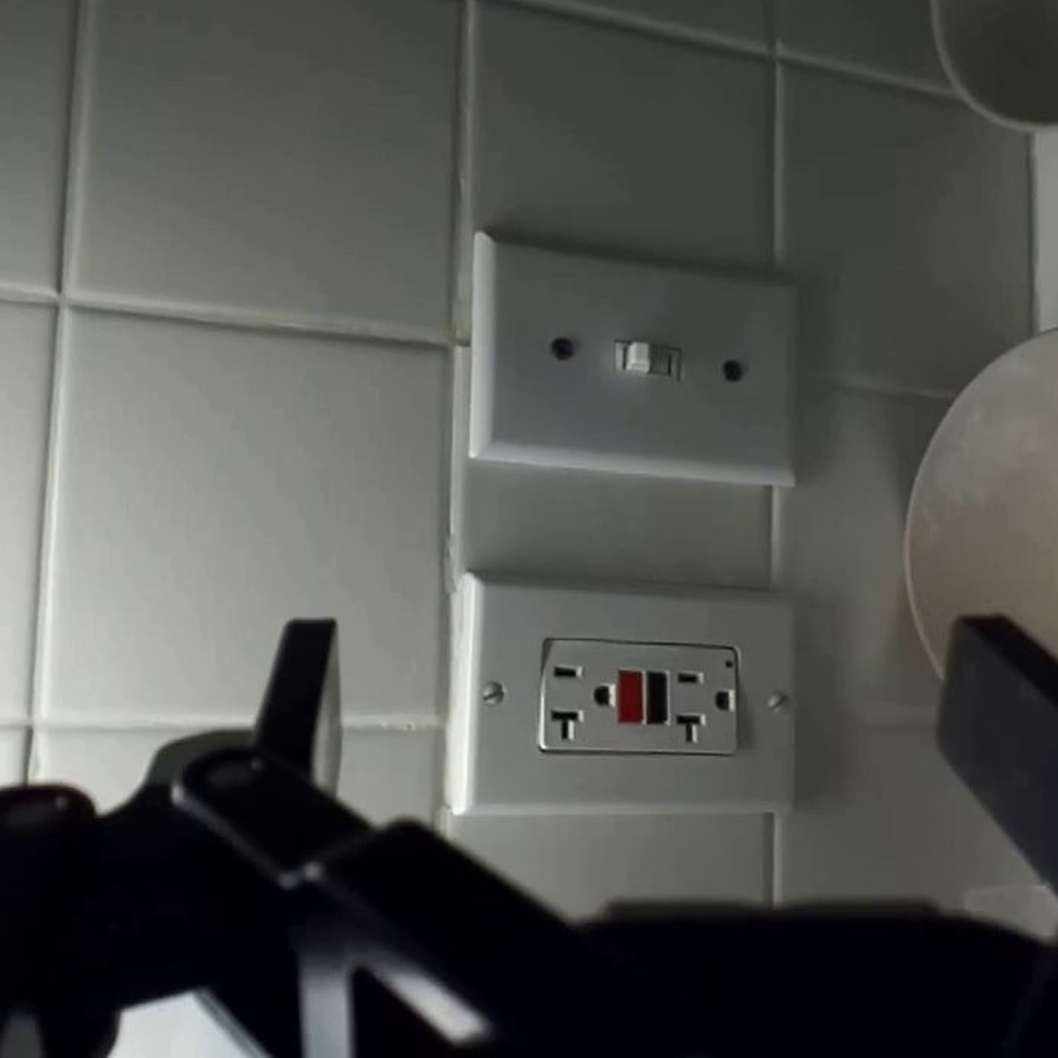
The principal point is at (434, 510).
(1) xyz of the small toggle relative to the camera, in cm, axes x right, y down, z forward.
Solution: [6.6, -4.8, 35.2]
